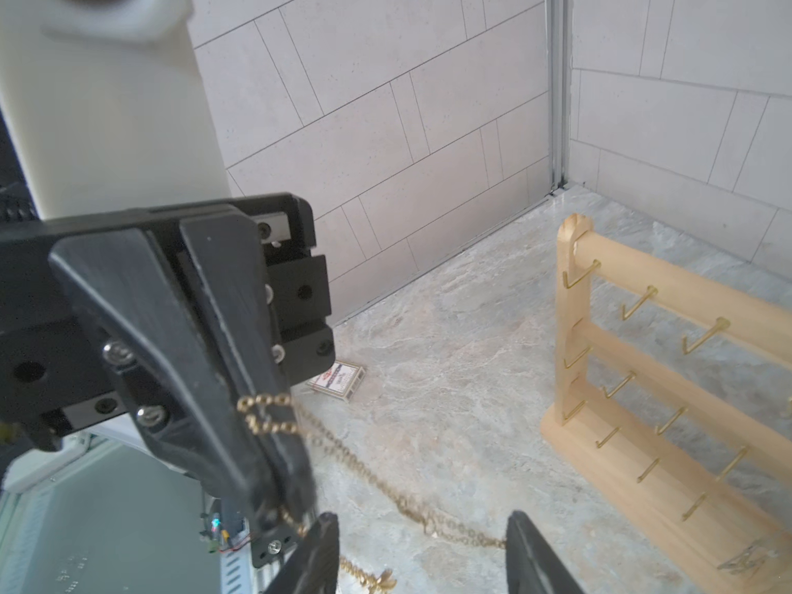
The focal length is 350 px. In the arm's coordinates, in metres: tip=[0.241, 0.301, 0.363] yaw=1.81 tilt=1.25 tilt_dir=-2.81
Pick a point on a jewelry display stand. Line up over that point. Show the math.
Jewelry display stand: pixel (664, 287)
Where the gripper would land: below the picture
Offset right in the picture ≈ 0.137 m
Offset up in the picture ≈ 0.140 m
Picture right, in the arm's axes = (cos(yaw), sin(yaw)) = (cos(1.81), sin(1.81)) = (-0.237, 0.972)
Picture up, in the arm's axes = (-sin(yaw), cos(yaw)) = (-0.972, -0.237)
Move = offset right · picture right + offset up · picture up = 0.137 · (-0.237, 0.972) + 0.140 · (-0.972, -0.237) = (-0.169, 0.100) m
Goal = tip + move = (0.241, 0.301) + (-0.169, 0.100) = (0.072, 0.401) m
Length of the move = √((-0.169)² + 0.100²) = 0.196 m
Lined up before the move (within 0.02 m)? 0.196 ≥ 0.02, so no
